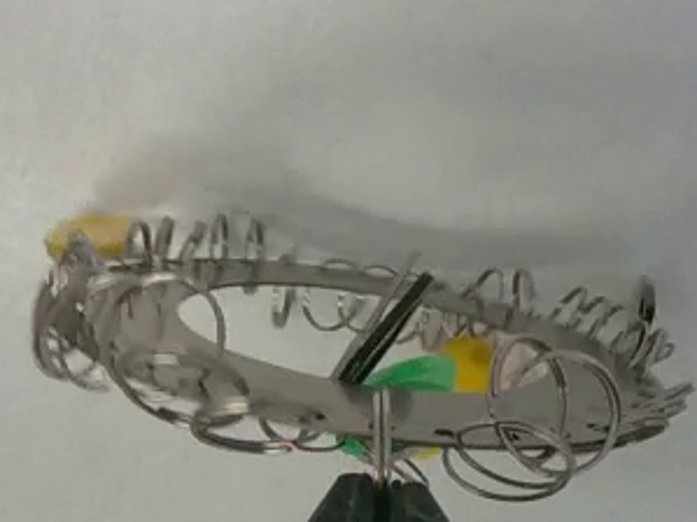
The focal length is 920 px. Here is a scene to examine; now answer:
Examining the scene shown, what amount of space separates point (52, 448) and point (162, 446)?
38 millimetres

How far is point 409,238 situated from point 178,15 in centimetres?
9.3

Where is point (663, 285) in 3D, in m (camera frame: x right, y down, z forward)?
(0.101, 0.008, 0.290)

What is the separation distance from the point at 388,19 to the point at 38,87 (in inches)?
4.07

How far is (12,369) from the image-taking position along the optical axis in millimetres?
309

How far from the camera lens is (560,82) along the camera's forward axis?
272mm

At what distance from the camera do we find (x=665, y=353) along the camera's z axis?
294 mm

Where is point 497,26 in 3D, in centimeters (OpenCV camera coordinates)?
(4.3, -6.6, 26.8)

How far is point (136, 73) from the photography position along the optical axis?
277 millimetres

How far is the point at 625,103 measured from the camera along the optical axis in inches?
10.73

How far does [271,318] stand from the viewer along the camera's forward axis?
0.300 meters

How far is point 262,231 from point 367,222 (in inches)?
1.28

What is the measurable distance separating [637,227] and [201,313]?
141 millimetres

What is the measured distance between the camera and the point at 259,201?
11.31 inches

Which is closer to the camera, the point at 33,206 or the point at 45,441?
the point at 33,206

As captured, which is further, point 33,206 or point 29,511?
point 29,511

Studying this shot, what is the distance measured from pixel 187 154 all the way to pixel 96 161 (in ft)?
0.091

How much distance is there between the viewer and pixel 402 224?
0.288 m

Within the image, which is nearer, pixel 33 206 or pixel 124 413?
pixel 33 206

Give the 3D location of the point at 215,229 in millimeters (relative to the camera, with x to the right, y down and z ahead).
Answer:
(-41, -9, 290)

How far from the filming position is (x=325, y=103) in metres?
0.277
